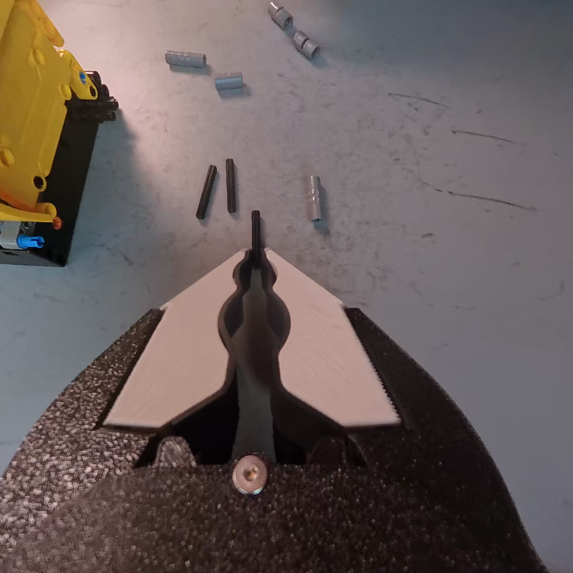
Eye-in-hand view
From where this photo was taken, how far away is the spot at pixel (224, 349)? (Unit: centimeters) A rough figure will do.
8
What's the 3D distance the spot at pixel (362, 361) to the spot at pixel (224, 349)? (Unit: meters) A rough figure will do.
0.04
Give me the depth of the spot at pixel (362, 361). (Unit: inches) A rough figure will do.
3
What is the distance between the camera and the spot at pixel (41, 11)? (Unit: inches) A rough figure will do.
5
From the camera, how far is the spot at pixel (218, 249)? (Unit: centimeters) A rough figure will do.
16
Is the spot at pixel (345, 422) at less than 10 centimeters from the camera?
yes
